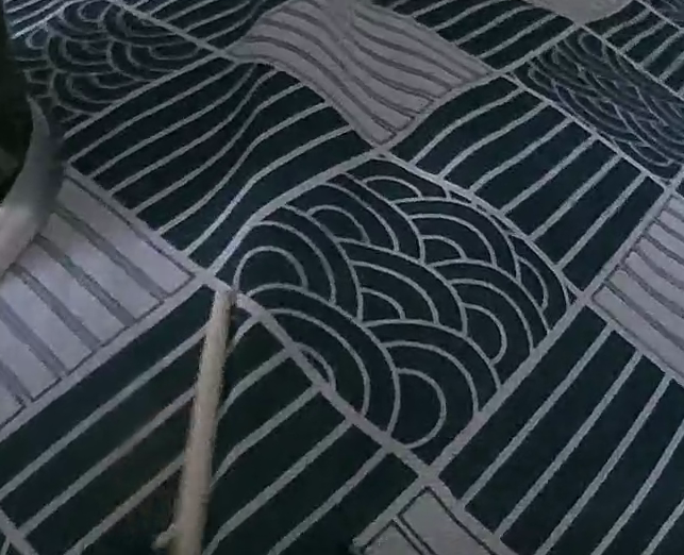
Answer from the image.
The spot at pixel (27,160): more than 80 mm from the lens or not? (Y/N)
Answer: Y.
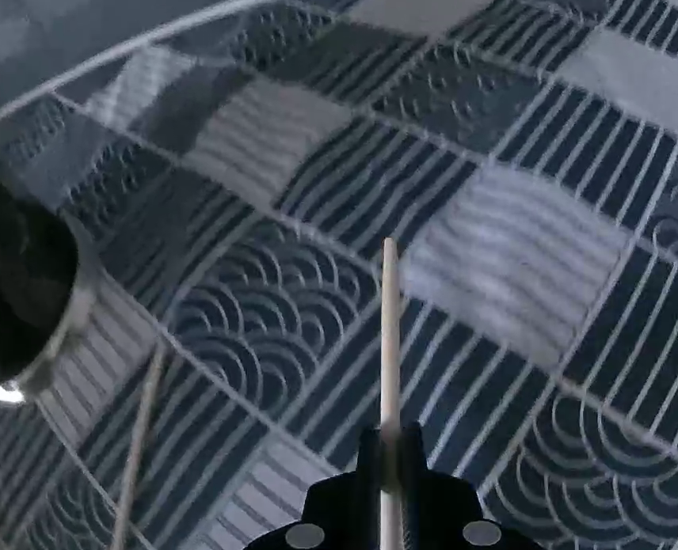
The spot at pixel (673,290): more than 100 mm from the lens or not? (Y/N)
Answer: Y.
